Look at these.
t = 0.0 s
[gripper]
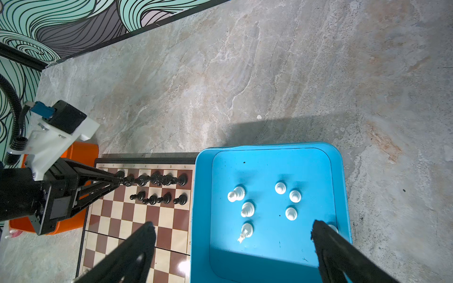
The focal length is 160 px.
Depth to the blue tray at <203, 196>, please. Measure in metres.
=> About 0.247 m.
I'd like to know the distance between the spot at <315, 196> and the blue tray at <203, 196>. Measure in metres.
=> About 0.162 m.
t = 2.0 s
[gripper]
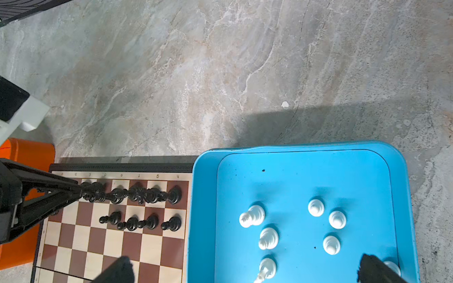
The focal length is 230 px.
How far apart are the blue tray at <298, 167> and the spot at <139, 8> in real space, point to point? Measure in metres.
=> About 0.361 m.
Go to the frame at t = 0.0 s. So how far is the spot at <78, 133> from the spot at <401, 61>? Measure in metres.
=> About 0.449 m.
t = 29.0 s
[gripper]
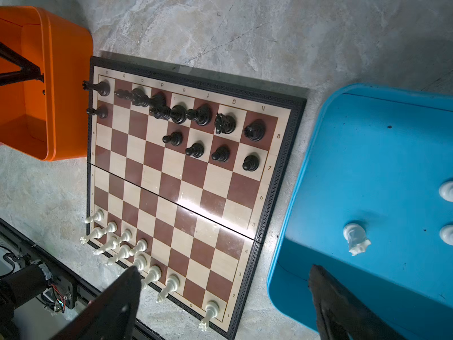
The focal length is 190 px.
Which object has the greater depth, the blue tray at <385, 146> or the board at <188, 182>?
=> The board.
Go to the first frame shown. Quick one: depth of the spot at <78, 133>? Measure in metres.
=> About 0.215 m.
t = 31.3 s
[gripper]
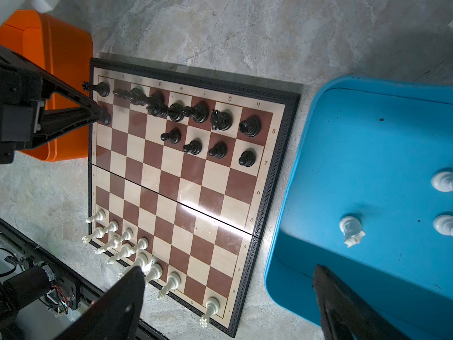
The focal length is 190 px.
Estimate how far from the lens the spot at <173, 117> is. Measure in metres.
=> About 0.218 m.
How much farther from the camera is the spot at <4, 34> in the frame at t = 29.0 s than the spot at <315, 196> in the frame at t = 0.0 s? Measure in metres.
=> 0.090 m.
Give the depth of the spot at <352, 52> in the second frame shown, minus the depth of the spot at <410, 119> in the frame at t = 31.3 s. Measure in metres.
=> 0.085 m.
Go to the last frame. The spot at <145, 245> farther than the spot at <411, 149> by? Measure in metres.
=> About 0.123 m.
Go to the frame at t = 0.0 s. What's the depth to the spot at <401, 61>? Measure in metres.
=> About 0.218 m.
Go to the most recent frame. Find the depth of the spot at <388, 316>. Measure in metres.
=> About 0.186 m.
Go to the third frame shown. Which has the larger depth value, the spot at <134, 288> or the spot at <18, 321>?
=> The spot at <18, 321>.
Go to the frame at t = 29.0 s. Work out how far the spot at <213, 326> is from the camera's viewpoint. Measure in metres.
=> About 0.259 m.
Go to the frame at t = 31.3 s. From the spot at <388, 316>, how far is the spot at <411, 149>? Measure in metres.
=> About 0.151 m.
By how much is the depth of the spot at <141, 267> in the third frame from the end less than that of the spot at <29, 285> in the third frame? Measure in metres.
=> 0.087 m.
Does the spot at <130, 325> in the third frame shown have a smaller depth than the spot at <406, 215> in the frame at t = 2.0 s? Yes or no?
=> Yes.
